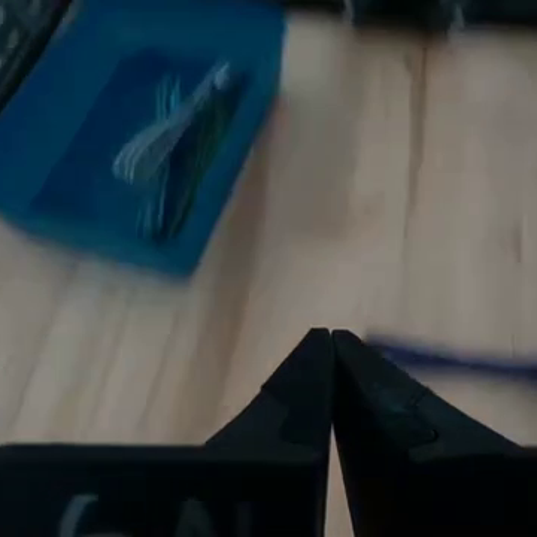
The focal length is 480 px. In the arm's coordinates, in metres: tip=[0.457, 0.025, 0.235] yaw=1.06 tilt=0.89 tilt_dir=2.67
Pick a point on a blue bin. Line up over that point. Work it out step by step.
Blue bin: pixel (36, 170)
Going straight down, the gripper lands at: (328, 490)
Gap right in the picture ≈ -0.247 m
Gap up in the picture ≈ 0.256 m
Picture right, in the arm's axes = (cos(yaw), sin(yaw)) = (cos(1.06), sin(1.06)) = (0.489, 0.872)
Picture up, in the arm's axes = (-sin(yaw), cos(yaw)) = (-0.872, 0.489)
Move = gap right × picture right + gap up × picture up = -0.247 × (0.489, 0.872) + 0.256 × (-0.872, 0.489) = (-0.344, -0.090) m
Goal = tip + move = (0.457, 0.025) + (-0.344, -0.090) = (0.113, -0.065) m
Distance to move = √((-0.344)² + (-0.090)²) = 0.356 m
Lined up before the move (within 0.02 m)? 0.356 ≥ 0.02, so no
